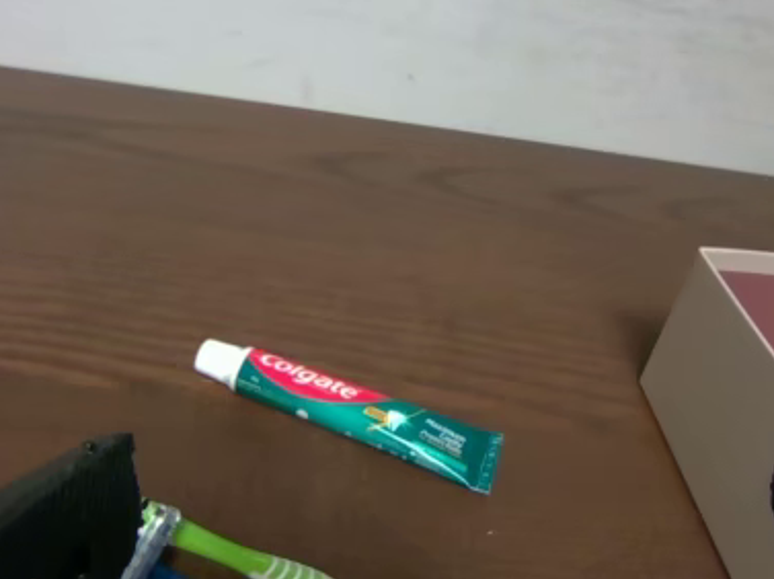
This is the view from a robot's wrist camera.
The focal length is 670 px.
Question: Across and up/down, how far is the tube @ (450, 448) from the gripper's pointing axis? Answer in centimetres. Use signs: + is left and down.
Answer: [-0.3, +14.7]

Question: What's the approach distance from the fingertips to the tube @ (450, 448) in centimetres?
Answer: 15.2

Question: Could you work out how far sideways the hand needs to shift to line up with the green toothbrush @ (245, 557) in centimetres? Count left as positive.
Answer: +7.2

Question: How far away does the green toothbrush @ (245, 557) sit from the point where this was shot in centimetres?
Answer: 24.0

